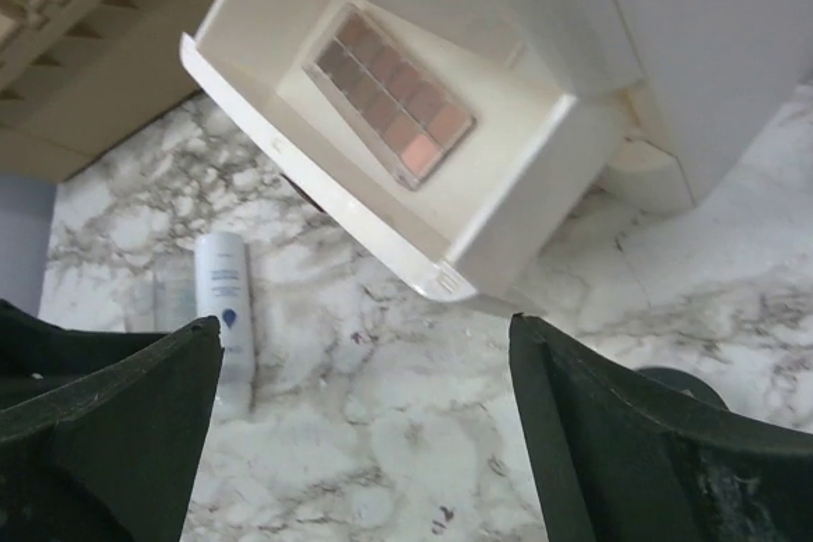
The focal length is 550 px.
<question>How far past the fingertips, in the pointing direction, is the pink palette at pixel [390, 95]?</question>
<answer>19.6 cm</answer>
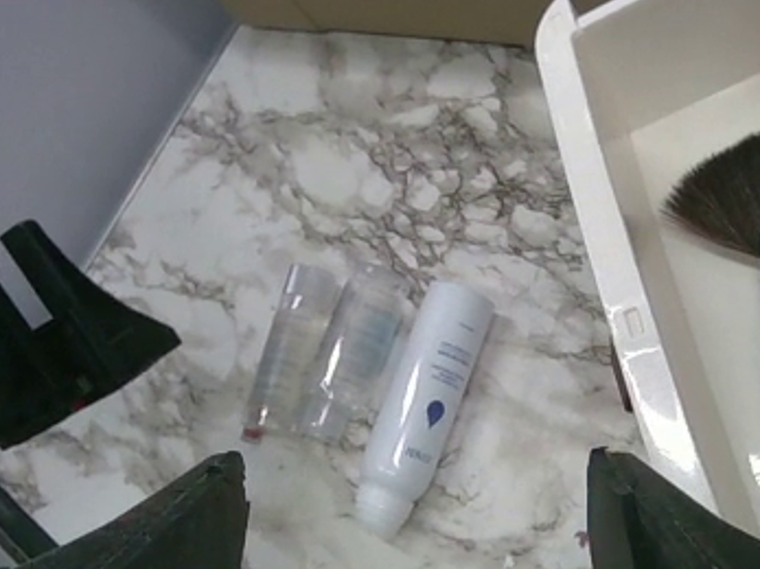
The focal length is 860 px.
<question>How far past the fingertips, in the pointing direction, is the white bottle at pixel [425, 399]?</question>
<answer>22.8 cm</answer>
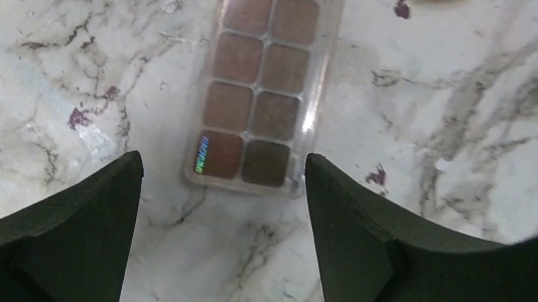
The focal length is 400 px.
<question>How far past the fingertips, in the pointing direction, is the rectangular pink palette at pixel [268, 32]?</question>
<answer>5.6 cm</answer>
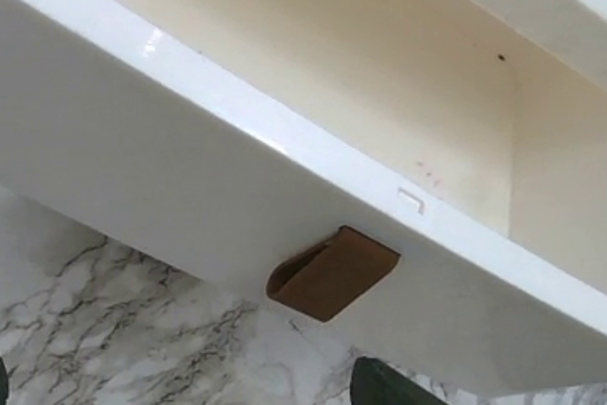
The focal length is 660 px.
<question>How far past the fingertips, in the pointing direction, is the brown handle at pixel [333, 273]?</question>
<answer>4.2 cm</answer>
